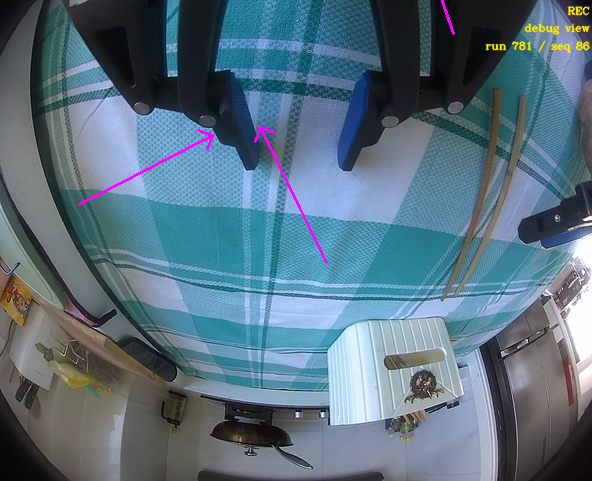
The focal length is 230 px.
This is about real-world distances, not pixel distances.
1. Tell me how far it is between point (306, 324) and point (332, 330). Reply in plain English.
Straight line: 3.9 centimetres.
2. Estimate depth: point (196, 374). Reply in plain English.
Its depth is about 48.3 centimetres.
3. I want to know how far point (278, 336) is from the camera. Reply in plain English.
The depth is 27.5 centimetres.
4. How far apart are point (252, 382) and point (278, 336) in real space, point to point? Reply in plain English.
approx 35.5 centimetres
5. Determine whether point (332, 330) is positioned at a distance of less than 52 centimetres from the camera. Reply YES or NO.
YES
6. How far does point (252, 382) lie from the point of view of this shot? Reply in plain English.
I'd say 48.7 centimetres.
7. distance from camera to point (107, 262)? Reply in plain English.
Close to 18.4 centimetres.
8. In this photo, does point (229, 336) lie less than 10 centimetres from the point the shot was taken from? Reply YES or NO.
NO
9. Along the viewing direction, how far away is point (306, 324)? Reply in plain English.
About 25.1 centimetres from the camera.
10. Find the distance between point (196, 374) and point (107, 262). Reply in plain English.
Somewhere around 48.3 centimetres.
